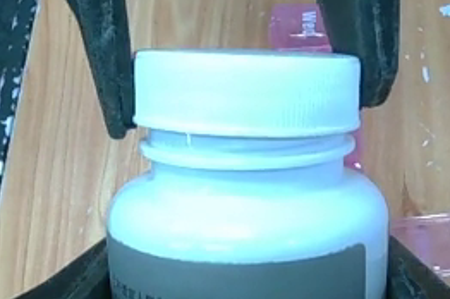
Input: How far does the lid at (191, 91) sit from the bottle at (248, 244) in cm? Digits only.
Output: 2.5
Input: From this photo, how wide is the lid in cm? Digits only.
Output: 1.3
Input: What's the end-to-end length of the lid in cm? Digits only.
Output: 3.6
Input: Tell me how far into the scene the lid sits, measured from the camera. In cm, please. Digits only.
Output: 10.4
Input: Looking at this photo, what's the depth of the bottle at (248, 244) in cm? Digits only.
Output: 9.9
